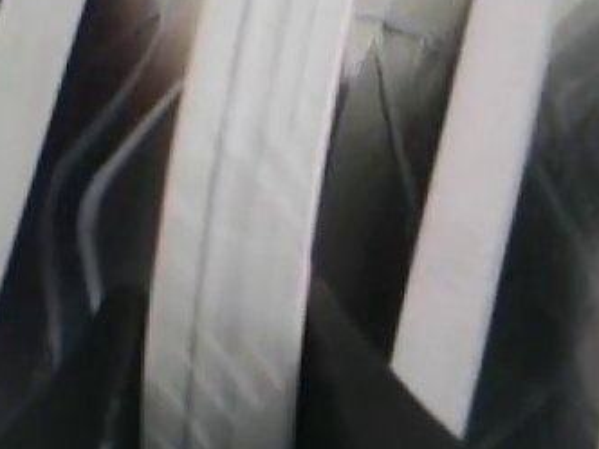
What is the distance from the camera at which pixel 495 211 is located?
0.118 m

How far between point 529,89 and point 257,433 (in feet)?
0.199

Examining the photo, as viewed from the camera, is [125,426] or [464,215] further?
[464,215]

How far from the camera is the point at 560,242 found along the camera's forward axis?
0.139 meters

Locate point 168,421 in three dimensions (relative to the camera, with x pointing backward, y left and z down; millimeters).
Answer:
(-85, 12, 18)

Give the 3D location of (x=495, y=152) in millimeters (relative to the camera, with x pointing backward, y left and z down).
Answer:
(-118, -25, -10)

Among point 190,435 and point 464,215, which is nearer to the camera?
point 190,435

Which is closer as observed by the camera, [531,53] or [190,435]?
[190,435]

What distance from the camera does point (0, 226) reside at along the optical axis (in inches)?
4.69

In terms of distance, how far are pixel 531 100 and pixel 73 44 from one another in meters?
0.063

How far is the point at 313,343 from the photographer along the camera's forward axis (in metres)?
0.096

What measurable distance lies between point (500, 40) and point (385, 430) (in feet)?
0.199

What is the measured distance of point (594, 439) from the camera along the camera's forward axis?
0.118m

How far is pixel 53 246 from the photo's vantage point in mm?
139

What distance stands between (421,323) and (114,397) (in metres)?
0.045

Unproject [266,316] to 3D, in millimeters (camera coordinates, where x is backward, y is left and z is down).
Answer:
(-99, 4, 10)

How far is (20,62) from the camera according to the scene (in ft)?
0.393

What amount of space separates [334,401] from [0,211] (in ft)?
0.193

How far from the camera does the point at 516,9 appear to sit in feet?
0.389

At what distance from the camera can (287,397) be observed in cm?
9.4

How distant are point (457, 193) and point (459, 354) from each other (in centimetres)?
2.0
